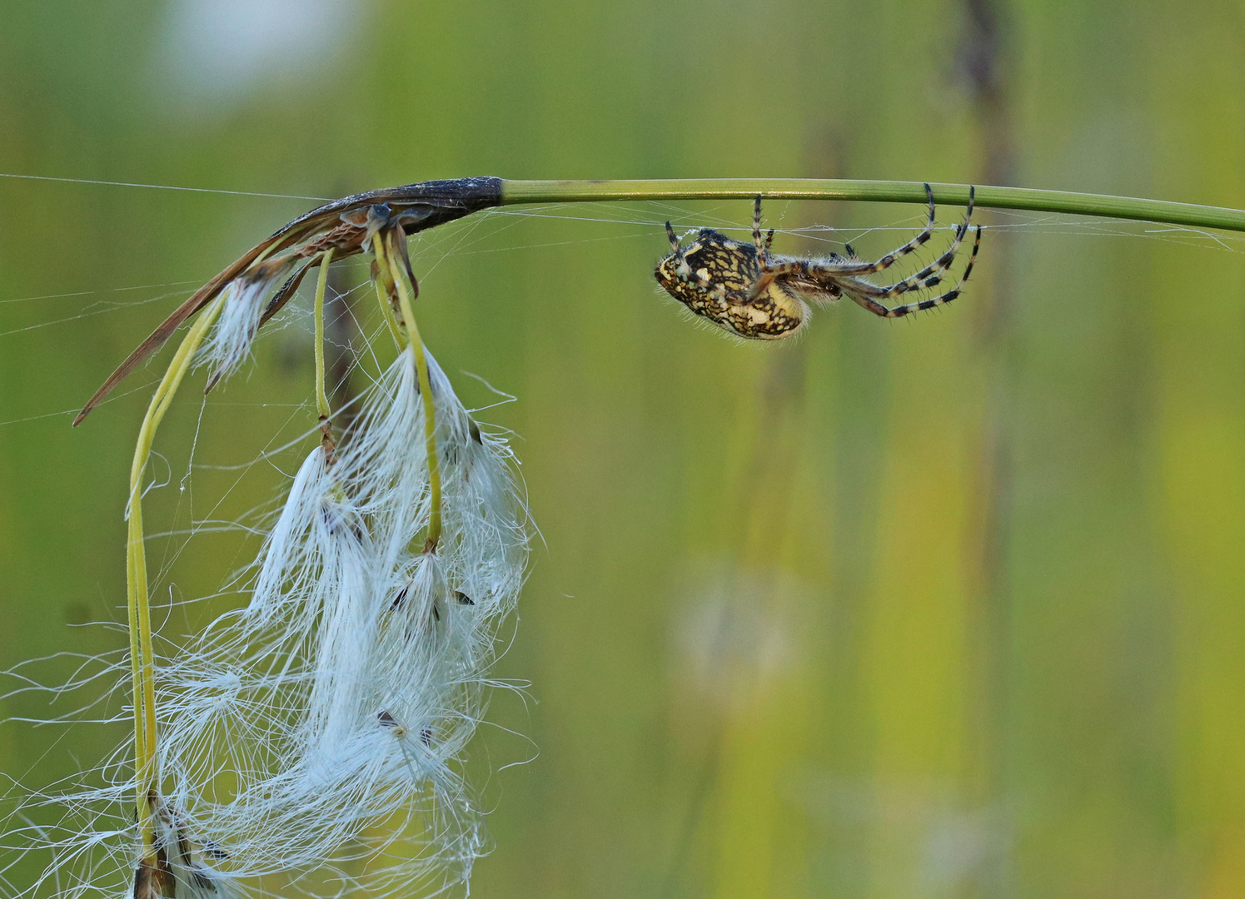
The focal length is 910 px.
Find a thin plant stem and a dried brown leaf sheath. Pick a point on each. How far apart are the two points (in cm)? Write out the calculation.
Thin plant stem: pixel (141, 570), depth ≈ 5.6 cm
Dried brown leaf sheath: pixel (316, 240), depth ≈ 6.1 cm
Difference in the image plane ≈ 2.3 cm
Depth difference = 6.1 - 5.6 = 0.5 cm
Distance = √(difference in the image plane² + depth difference²) = √(2.3² + 0.5²) = 2.4 cm
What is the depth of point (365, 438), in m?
0.07
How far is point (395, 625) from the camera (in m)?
0.07
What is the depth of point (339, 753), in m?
0.07
